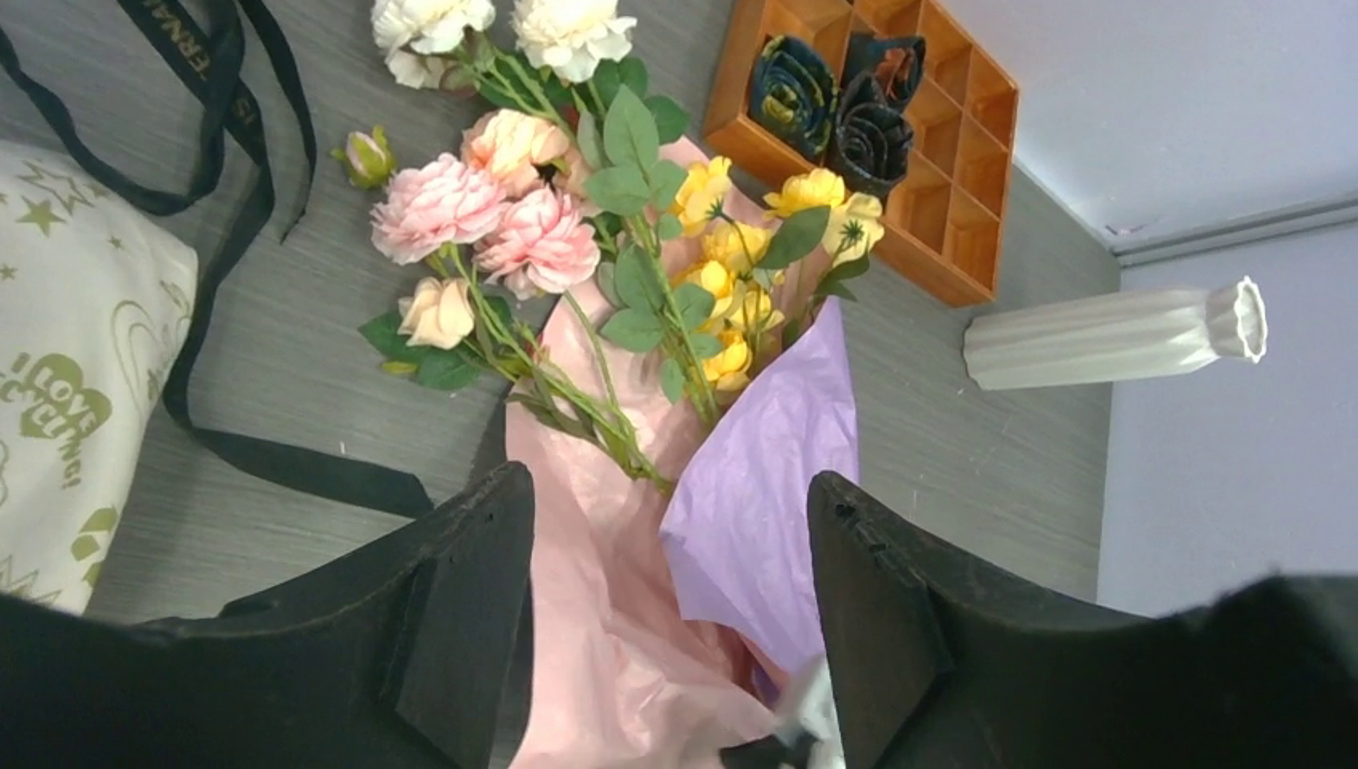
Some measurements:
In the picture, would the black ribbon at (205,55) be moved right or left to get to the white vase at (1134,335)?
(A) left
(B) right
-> (B)
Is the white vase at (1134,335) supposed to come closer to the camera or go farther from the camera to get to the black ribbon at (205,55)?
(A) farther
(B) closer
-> (B)
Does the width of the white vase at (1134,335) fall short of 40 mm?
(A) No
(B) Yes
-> (A)
